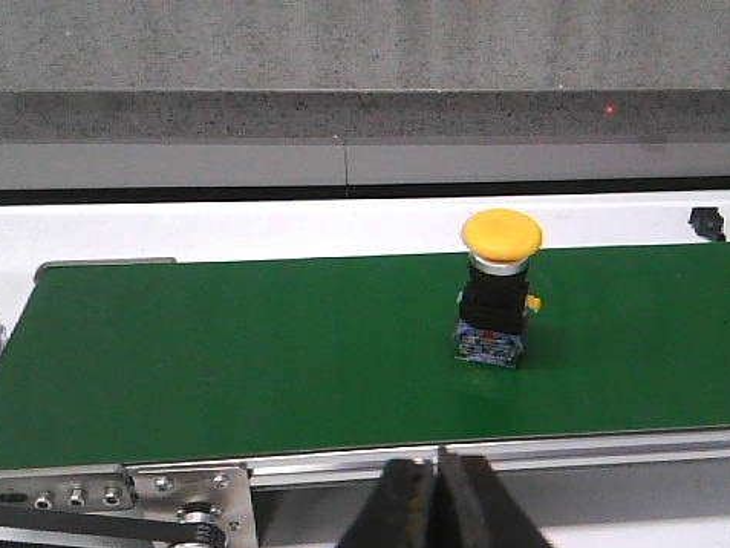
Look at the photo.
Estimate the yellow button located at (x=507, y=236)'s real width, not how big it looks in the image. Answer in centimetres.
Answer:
3.7
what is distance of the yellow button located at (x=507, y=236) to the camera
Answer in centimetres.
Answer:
34.4
